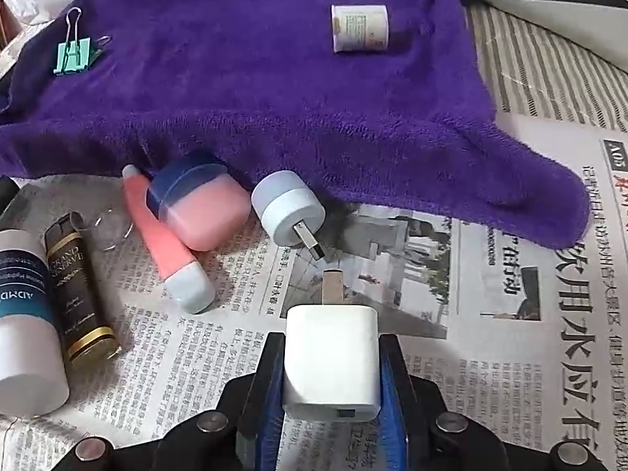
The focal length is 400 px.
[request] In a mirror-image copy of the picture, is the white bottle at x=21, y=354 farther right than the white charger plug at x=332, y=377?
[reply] Yes
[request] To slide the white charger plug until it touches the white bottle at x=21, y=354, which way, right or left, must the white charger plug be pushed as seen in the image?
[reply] Left
